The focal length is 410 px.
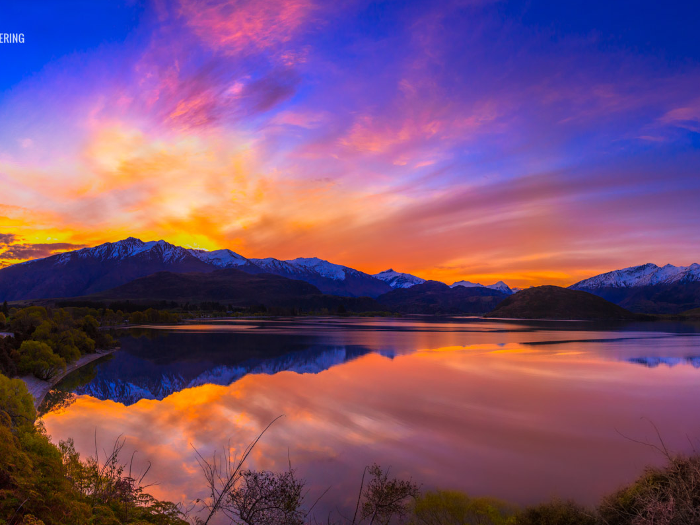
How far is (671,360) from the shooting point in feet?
162

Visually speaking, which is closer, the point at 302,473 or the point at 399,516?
the point at 399,516

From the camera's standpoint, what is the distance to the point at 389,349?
59679mm

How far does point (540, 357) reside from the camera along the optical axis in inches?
1976

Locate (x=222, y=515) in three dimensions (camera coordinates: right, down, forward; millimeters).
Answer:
(-4111, 8177, 13158)

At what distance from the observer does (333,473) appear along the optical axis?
16.2 metres

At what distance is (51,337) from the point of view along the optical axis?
44.6m

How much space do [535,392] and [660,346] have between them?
167 feet

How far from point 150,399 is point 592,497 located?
28.1 metres

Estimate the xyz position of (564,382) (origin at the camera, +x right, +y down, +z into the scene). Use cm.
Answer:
(1859, 1040, 3497)

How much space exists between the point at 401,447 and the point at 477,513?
648 centimetres

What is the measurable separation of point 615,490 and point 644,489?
275 centimetres

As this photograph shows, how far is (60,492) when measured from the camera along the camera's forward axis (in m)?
9.33

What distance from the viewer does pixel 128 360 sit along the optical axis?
49534 millimetres

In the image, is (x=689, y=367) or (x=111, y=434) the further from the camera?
(x=689, y=367)

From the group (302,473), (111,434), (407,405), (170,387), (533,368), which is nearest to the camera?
(302,473)

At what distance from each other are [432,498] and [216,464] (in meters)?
9.59

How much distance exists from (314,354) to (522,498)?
4075 centimetres

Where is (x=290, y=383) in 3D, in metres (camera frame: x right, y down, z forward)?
(-5.01, 10.35, 34.69)

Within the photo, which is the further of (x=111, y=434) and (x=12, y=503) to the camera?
(x=111, y=434)

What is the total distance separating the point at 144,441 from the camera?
20.6 metres

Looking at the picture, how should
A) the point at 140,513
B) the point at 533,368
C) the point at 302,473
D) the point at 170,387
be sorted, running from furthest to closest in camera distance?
the point at 533,368
the point at 170,387
the point at 302,473
the point at 140,513

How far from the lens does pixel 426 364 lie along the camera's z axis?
1752 inches
